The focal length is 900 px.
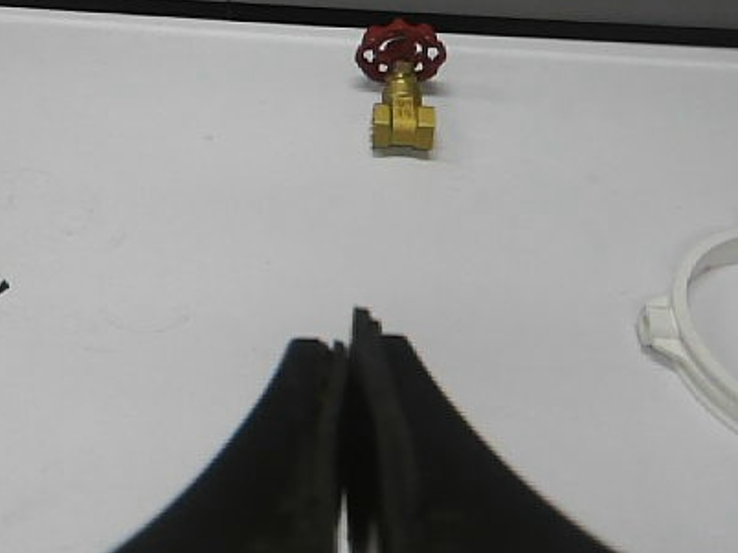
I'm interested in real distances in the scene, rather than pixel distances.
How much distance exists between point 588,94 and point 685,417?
22.4cm

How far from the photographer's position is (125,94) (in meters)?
0.51

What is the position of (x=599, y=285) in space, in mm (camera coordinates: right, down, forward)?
(111, 4, 443)

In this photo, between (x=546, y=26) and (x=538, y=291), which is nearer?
(x=538, y=291)

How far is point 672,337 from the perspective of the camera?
0.41 meters

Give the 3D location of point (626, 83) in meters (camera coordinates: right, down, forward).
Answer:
(0.159, -0.119, 0.553)

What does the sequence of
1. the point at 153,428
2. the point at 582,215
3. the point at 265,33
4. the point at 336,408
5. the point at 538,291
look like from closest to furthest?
1. the point at 336,408
2. the point at 153,428
3. the point at 538,291
4. the point at 582,215
5. the point at 265,33

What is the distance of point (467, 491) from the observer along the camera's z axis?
8.4 cm

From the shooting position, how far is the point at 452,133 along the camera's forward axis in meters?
0.51

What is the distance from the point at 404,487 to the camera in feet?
0.28

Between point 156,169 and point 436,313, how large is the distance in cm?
16.7

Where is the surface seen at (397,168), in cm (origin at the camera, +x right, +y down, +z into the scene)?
(1.6, -5.9, 48.6)

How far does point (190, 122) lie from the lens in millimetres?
496

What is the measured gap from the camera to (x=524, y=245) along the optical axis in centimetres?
45.6

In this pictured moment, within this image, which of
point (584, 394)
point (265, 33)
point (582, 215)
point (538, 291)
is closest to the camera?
point (584, 394)

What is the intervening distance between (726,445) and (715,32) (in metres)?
0.31

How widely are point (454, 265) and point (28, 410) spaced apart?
0.667ft

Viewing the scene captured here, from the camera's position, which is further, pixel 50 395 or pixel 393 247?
pixel 393 247

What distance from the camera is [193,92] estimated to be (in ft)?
1.68

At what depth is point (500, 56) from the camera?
56.2 cm

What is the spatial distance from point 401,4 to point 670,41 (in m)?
0.18

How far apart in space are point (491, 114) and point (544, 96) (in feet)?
0.13

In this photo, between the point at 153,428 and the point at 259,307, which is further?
the point at 259,307
